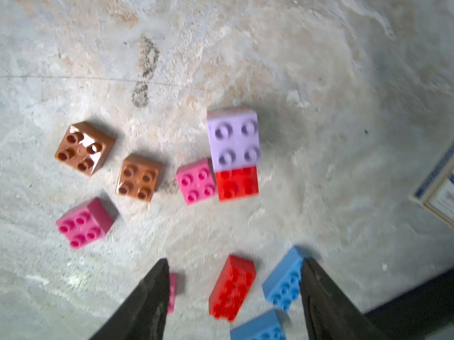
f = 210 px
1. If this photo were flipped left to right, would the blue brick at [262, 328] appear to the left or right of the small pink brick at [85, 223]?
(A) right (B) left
(B) left
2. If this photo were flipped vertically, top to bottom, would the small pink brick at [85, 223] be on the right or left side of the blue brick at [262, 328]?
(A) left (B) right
(A) left
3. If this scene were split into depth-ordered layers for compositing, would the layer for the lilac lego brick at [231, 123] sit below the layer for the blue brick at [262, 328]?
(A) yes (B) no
(B) no
